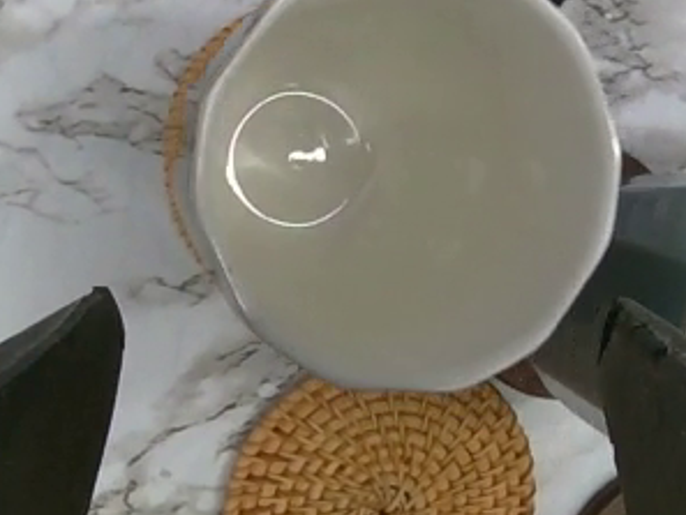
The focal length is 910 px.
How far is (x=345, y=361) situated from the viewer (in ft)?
0.546

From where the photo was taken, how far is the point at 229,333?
0.284 metres

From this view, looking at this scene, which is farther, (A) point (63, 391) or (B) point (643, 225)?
(B) point (643, 225)

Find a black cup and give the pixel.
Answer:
[391,160]

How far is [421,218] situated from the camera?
19.6 cm

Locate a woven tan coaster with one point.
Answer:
[181, 132]

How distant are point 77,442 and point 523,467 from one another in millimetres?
212

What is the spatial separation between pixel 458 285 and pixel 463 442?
0.444 feet

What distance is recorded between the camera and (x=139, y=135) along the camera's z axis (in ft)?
0.881

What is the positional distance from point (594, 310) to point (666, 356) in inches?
4.30

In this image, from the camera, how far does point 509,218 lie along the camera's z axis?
0.606ft

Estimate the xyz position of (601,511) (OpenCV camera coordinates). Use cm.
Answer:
(9.3, 9.1, 32.4)

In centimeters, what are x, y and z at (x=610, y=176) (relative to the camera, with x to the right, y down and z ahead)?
(5.3, -1.6, 17.6)

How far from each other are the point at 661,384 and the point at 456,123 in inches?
3.49

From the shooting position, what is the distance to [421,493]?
30.4 cm

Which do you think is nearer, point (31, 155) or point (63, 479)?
point (63, 479)

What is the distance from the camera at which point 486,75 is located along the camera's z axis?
0.594ft

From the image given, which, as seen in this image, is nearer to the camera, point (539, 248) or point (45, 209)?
point (539, 248)

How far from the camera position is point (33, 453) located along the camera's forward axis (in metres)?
0.118
